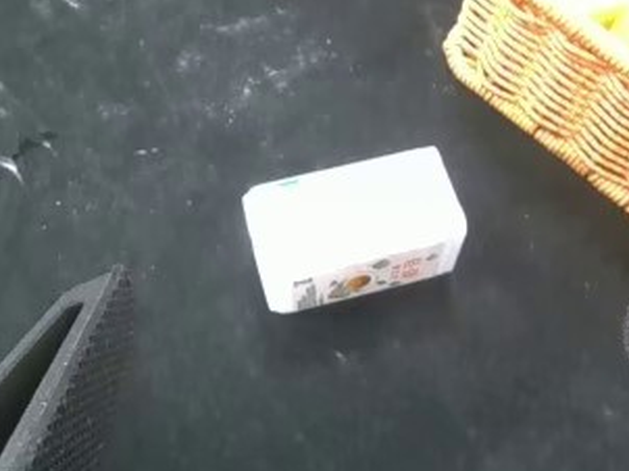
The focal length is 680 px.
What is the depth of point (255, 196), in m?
0.265
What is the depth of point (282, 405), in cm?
27.3
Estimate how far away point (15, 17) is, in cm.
33.8
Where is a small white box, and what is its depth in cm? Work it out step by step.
Pixel: (359, 226)
Edges: (254, 254), (459, 204)
Size in the image = sqrt((459 - 254)^2 + (254 - 204)^2) = 211 px
Physical size ≈ 8.2 cm
Distance = focal length * physical size / size in the image = 680 * 8.2 / 211 = 26.4 cm
